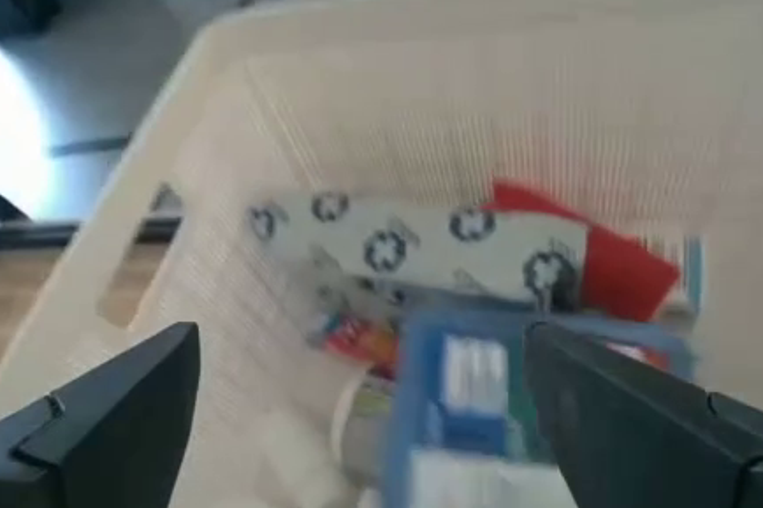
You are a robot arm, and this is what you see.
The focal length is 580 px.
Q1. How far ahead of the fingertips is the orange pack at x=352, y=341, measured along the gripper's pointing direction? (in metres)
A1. 0.251

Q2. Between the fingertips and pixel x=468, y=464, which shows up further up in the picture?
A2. the fingertips

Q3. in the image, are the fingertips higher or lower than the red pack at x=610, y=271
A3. lower

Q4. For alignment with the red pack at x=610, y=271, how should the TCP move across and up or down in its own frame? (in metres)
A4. right by 0.133, down by 0.051

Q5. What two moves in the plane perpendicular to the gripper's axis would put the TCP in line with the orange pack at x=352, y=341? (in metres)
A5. right by 0.008, down by 0.134

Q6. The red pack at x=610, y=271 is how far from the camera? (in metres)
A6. 0.287

